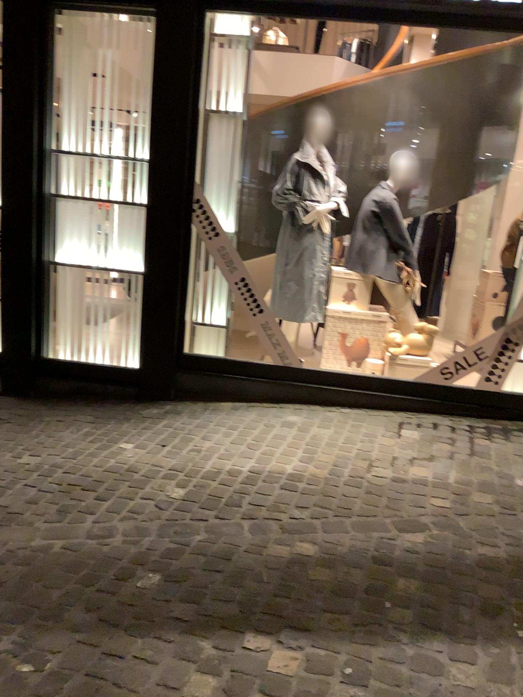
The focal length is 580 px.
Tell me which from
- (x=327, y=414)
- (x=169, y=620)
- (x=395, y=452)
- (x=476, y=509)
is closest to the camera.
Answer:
(x=169, y=620)

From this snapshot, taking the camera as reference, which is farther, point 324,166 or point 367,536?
point 324,166

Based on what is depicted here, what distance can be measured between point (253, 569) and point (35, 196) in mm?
3060

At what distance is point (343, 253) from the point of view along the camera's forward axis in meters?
4.44

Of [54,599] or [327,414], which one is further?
[327,414]

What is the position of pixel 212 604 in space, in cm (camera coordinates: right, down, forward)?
(-17, 91, 200)

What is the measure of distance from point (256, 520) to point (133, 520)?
1.80 feet

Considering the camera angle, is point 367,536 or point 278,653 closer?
point 278,653

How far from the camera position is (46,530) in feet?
8.16

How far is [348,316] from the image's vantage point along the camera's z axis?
437 cm

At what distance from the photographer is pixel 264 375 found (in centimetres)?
416

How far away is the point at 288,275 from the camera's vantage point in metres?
4.27

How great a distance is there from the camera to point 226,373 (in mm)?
4156

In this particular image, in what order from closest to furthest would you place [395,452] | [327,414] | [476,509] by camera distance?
1. [476,509]
2. [395,452]
3. [327,414]

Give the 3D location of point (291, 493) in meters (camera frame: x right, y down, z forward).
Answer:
(0.15, 0.75, 2.85)

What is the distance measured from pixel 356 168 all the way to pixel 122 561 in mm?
3441

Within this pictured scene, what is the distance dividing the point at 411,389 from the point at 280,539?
1.93 metres

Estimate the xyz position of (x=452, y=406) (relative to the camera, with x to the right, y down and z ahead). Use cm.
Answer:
(131, 44, 396)

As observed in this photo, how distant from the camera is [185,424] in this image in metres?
3.64

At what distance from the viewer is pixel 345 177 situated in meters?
4.57

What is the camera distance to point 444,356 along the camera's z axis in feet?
13.3

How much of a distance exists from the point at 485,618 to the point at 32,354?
11.4 feet

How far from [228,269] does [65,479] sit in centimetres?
176
